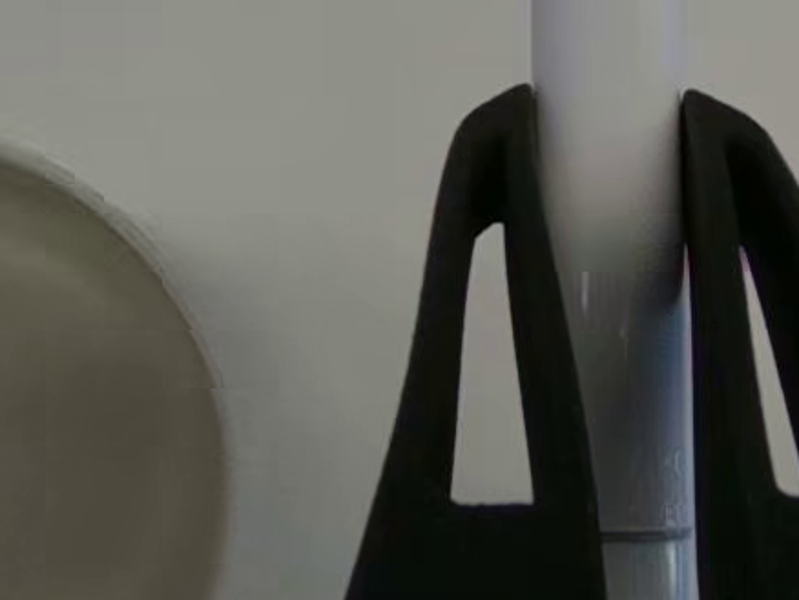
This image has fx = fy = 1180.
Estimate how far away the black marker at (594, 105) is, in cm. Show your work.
Physical span ≈ 1.4 cm
Edge pixels: (539, 107), (680, 103)
Span in the image = √((680 − 539)² + (107 − 103)²) = 141 px
Distance from the camera = focal length × physical span / span in the image = 1180 × 1.4 / 141 = 11.7 cm
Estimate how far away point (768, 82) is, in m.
0.276
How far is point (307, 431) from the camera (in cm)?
24.6
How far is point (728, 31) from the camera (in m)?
0.275
